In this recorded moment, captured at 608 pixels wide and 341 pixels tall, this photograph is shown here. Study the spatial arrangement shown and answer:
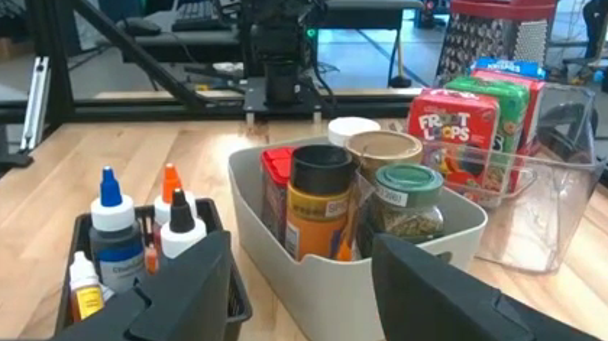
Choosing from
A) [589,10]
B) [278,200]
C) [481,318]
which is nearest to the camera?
[481,318]

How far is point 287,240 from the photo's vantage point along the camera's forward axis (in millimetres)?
356

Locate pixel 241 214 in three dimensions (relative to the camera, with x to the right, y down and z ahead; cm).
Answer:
(-5.5, 3.8, 39.9)

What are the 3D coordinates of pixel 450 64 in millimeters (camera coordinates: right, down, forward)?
(196, -143, 646)

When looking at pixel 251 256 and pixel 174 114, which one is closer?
pixel 251 256

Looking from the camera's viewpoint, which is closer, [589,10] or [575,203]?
[575,203]

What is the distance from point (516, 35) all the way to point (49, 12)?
0.638 metres

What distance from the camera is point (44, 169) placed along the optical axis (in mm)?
571

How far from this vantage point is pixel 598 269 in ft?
1.384

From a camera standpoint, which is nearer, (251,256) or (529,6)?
(251,256)

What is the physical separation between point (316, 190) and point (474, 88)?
0.231 metres

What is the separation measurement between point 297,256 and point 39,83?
1.771 feet

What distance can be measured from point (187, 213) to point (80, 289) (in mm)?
82

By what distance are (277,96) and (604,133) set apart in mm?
3079

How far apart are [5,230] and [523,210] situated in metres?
0.482

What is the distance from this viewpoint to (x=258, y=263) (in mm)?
397

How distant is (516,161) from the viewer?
390mm

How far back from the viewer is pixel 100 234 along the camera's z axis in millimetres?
296

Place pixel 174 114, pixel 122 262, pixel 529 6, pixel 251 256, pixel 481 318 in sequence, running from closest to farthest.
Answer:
pixel 481 318
pixel 122 262
pixel 251 256
pixel 529 6
pixel 174 114

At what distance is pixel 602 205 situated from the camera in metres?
0.528

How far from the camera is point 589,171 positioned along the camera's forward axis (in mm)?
372

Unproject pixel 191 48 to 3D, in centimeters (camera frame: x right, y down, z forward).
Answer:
(-26.9, -29.2, 110.1)

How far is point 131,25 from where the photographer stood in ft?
3.696
